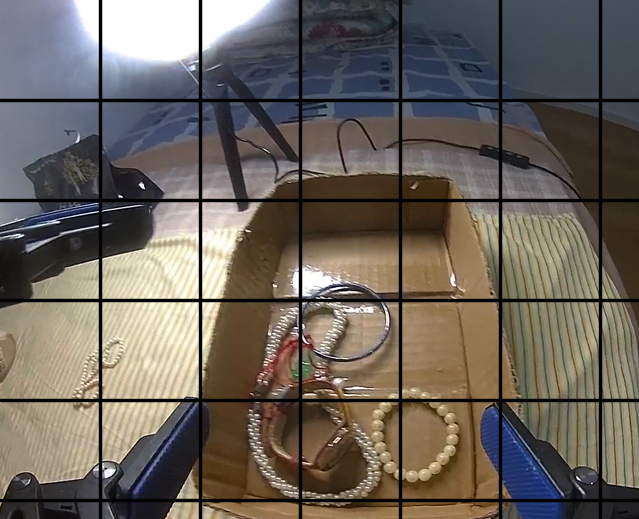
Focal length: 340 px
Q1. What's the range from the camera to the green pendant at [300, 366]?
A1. around 9.3 in

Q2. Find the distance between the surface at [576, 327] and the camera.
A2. around 8.7 in

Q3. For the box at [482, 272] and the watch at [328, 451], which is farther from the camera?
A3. the box

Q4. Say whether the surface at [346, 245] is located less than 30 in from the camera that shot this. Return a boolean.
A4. true

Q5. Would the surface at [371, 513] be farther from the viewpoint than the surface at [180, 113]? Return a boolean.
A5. false

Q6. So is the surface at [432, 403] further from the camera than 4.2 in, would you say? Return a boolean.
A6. true

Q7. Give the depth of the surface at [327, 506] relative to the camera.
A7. around 6.7 in

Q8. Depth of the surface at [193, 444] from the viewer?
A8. around 3.5 in

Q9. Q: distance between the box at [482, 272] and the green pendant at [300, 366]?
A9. around 5.7 in

